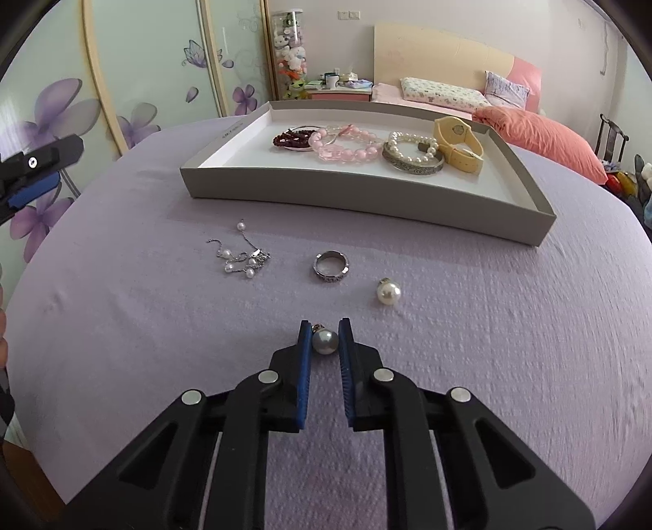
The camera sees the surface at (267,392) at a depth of seventy-one millimetres.
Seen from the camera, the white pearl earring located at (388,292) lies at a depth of one hundred thirty-three millimetres.
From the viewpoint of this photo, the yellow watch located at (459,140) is two hundred fifty-three millimetres away.
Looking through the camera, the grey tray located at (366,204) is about one hundred seventy-seven millimetres away.
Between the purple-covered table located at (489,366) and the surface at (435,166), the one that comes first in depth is the purple-covered table located at (489,366).
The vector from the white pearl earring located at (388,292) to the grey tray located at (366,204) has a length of seventy-four millimetres.
